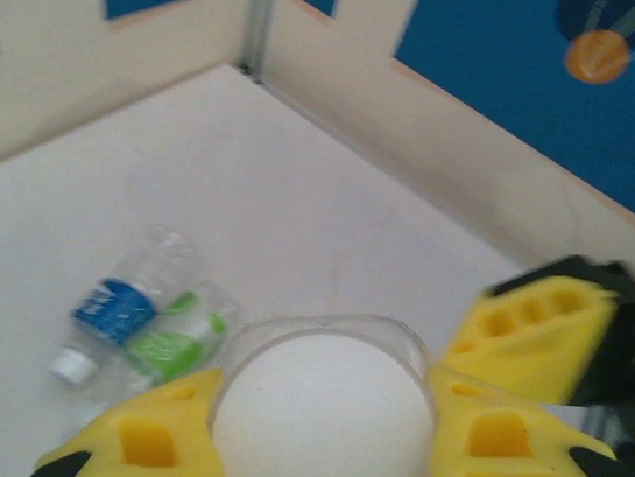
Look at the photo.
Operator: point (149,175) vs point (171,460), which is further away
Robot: Point (149,175).
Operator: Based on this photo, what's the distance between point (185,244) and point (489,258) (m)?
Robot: 0.417 meters.
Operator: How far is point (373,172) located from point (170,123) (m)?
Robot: 0.300 meters.
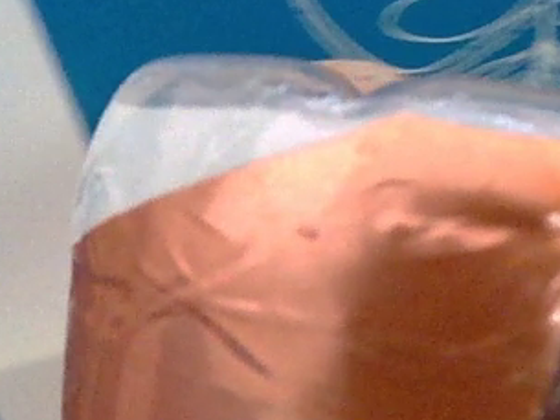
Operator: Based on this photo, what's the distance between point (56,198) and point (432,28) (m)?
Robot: 0.209 meters.
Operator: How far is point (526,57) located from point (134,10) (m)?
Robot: 0.196 meters.
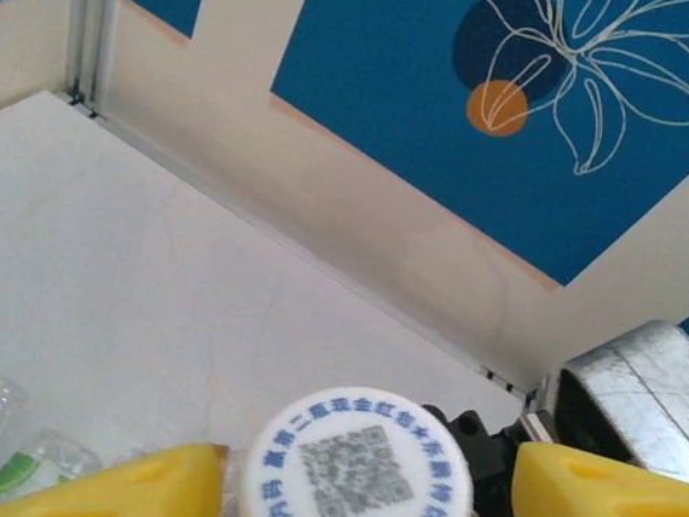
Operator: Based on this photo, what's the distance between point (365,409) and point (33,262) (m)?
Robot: 0.548 meters.
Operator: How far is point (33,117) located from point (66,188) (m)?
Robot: 0.114 meters.
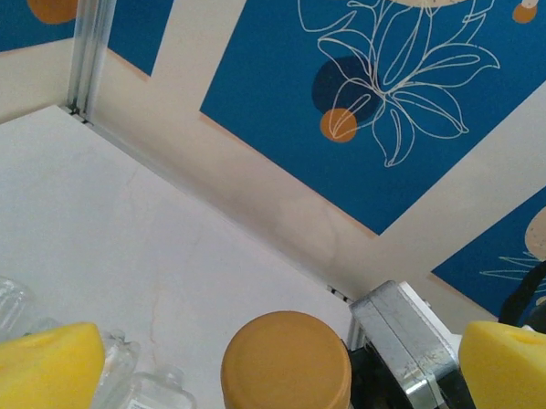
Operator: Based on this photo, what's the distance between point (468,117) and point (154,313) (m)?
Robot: 0.541 meters.
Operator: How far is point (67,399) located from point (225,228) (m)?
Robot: 0.604 meters.
